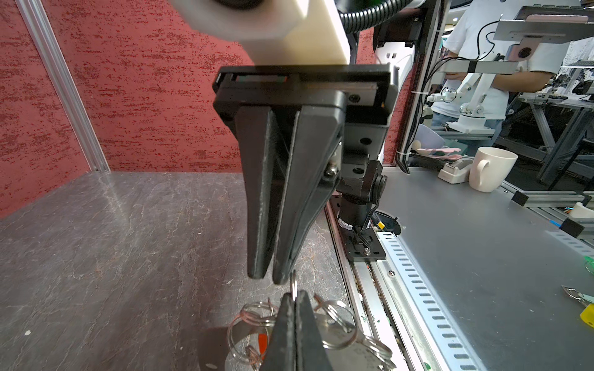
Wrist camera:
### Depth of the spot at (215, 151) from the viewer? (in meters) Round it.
It's roughly 0.70m from the lens.

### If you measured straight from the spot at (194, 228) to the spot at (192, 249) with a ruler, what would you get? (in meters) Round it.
About 0.06m apart.

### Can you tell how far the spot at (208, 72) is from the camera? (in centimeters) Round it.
60cm.

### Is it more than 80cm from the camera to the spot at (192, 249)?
no

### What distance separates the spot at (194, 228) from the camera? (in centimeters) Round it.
44cm.

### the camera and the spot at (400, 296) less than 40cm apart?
yes

